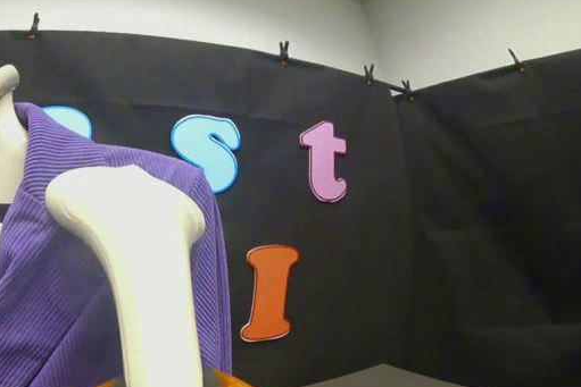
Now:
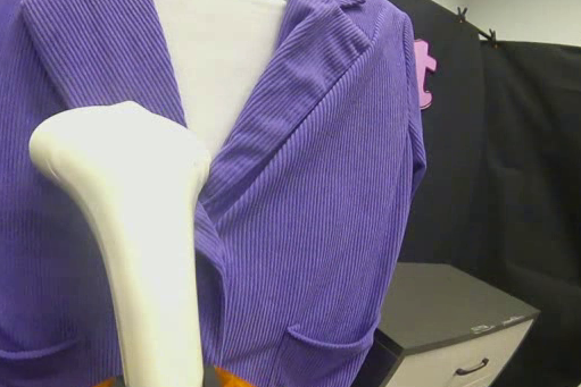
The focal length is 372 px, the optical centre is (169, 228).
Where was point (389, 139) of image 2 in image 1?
hidden
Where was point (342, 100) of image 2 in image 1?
[75, 344]
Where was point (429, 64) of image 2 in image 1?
[337, 146]
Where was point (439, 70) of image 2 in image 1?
[350, 150]
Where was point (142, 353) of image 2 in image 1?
moved
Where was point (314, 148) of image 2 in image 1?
out of view
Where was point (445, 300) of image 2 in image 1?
out of view
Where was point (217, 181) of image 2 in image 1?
out of view
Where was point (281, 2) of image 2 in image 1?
out of view
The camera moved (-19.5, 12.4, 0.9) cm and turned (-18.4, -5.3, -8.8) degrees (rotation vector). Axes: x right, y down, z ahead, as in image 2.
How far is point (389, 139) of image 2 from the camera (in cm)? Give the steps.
Same point in image 1: hidden, so can't triangulate
Depth by eye: about 29.3 cm
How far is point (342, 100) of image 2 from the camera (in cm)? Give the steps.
Same point in image 1: (75, 344)
Lens distortion: too large to triangulate
Depth by eye: about 26.8 cm
